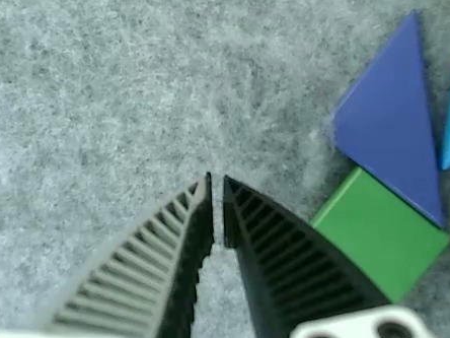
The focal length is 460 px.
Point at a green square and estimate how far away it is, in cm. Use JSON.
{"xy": [381, 231], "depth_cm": 13.8}
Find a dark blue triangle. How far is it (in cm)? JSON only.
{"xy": [391, 130], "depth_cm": 13.8}
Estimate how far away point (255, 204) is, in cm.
11.8
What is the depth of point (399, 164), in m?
0.14
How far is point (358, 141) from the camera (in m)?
0.14
